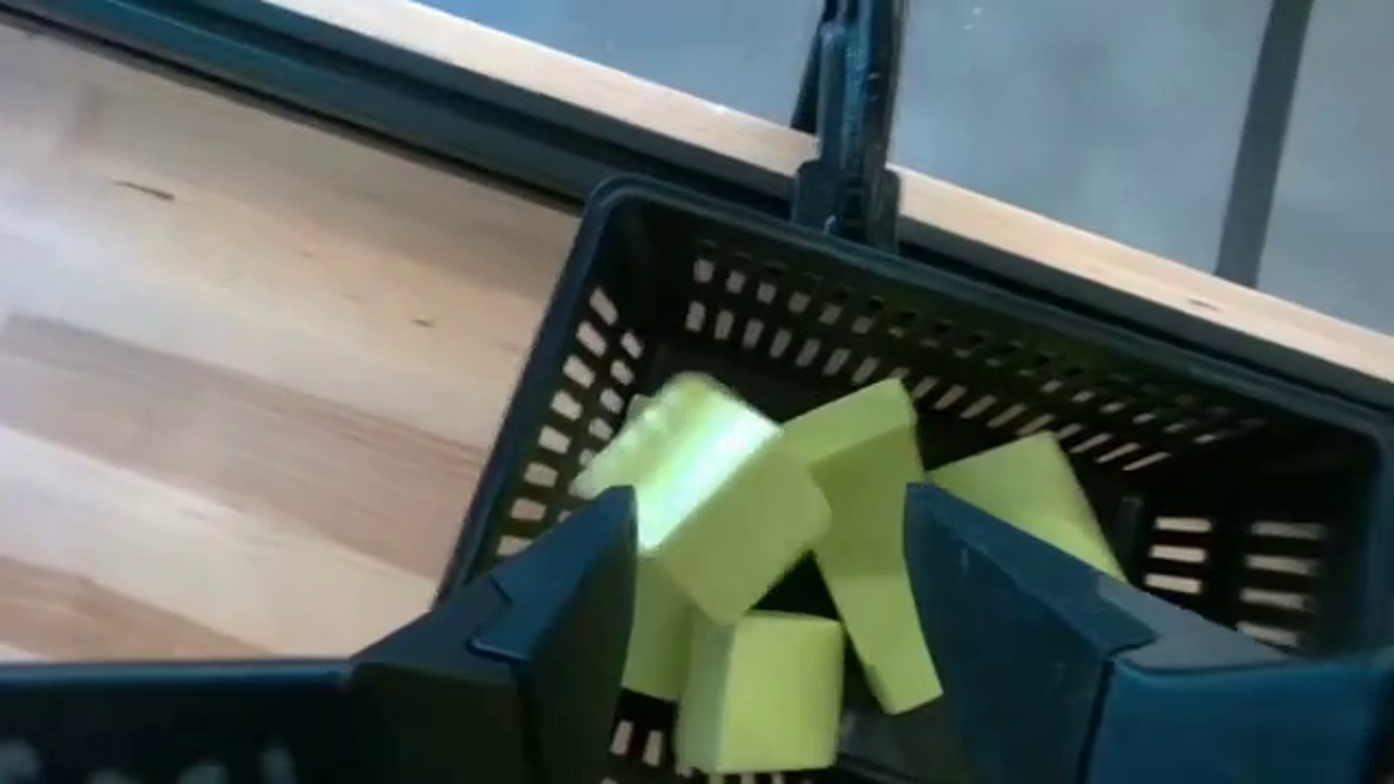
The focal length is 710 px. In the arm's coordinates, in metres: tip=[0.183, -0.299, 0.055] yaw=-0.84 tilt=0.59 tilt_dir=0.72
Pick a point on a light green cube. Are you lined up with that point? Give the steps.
Light green cube: pixel (763, 697)
Going straight down, the gripper lands at: (767, 521)
Gap right in the picture: about 0.001 m
Gap up in the picture: about -0.033 m
Picture right, in the arm's axes = (cos(yaw), sin(yaw)) = (cos(-0.84), sin(-0.84)) = (0.667, -0.745)
Picture up, in the arm's axes = (-sin(yaw), cos(yaw)) = (0.745, 0.667)
Move = gap right * picture right + gap up * picture up = 0.001 * (0.667, -0.745) + (-0.033) * (0.745, 0.667) = (-0.024, -0.023) m
Goal = tip + move = (0.183, -0.299) + (-0.024, -0.023) = (0.159, -0.322) m
Length of the move = sqrt((-0.024)^2 + (-0.023)^2) = 0.033 m
Lined up (within 0.02 m)? 0.033 >= 0.02, so no
